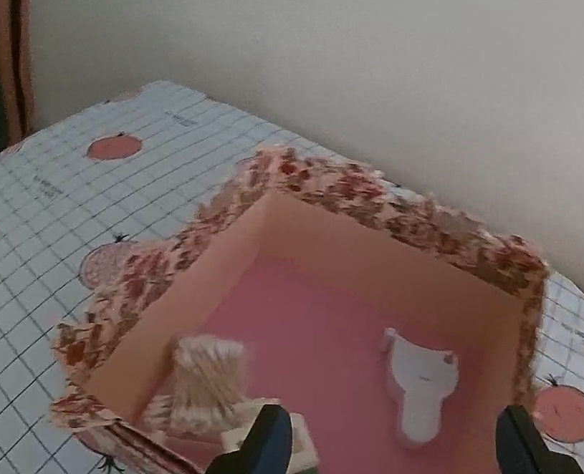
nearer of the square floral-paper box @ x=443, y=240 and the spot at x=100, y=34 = the square floral-paper box @ x=443, y=240
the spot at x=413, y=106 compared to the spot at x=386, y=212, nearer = the spot at x=386, y=212
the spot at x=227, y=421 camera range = 9.9 inches
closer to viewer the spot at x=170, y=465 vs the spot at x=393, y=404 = the spot at x=170, y=465
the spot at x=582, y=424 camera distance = 11.6 inches
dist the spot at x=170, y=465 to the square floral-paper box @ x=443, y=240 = 9.4 inches
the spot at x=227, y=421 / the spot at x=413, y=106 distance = 17.6 inches
